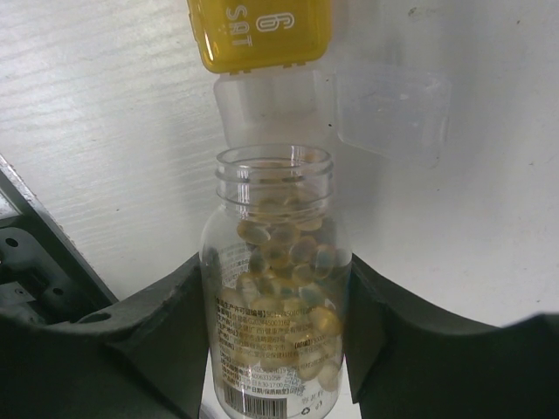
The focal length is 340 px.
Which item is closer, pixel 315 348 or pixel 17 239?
pixel 315 348

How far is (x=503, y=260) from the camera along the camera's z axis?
0.607 ft

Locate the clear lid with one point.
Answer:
(389, 109)

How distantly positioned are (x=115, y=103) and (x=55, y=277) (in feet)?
0.42

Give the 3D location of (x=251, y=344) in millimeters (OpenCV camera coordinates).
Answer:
(-9, 40, 102)

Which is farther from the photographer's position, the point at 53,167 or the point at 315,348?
the point at 53,167

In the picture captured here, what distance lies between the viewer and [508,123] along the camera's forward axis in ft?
0.46

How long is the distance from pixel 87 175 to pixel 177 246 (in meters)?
0.06

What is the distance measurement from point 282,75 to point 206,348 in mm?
106

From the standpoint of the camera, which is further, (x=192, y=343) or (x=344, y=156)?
(x=344, y=156)

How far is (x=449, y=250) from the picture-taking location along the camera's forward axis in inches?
7.14

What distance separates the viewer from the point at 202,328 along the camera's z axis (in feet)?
0.37

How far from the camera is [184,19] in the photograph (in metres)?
0.12

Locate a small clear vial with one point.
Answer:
[274, 288]

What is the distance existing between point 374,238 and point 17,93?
174 millimetres

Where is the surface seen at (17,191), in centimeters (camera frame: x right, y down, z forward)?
(-13.1, -1.0, 16.8)

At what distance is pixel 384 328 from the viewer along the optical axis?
7.9cm

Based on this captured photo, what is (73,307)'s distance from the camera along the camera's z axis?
21.5 cm

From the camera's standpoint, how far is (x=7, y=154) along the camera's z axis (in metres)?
0.15
